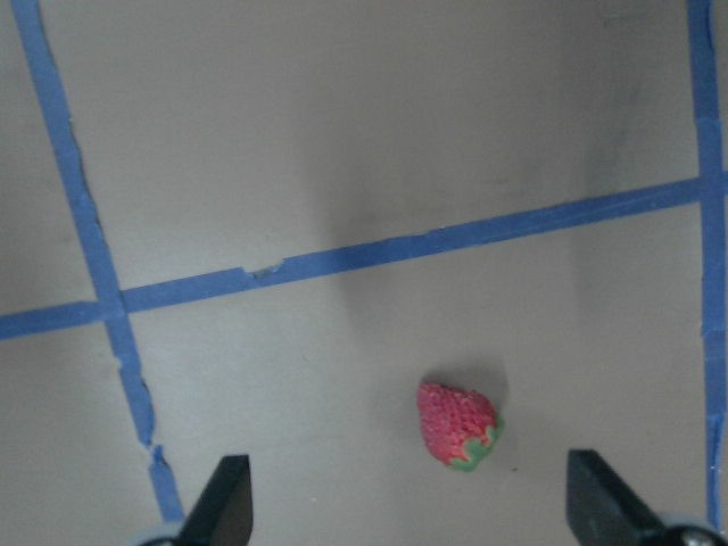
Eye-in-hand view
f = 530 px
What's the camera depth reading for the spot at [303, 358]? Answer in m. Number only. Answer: 0.219
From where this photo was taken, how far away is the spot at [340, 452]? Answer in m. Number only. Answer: 0.229
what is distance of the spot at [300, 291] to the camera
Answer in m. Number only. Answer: 0.213
